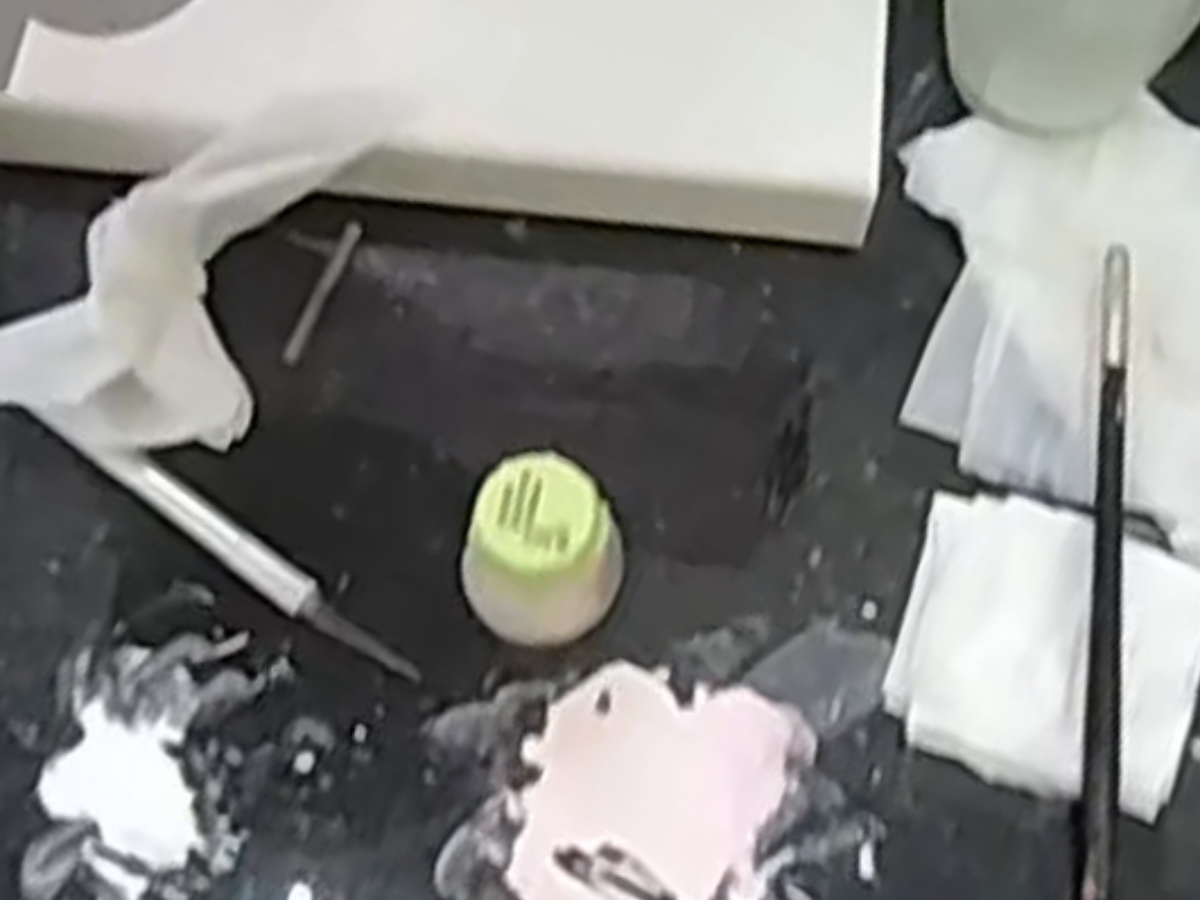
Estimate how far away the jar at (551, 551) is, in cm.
34.8
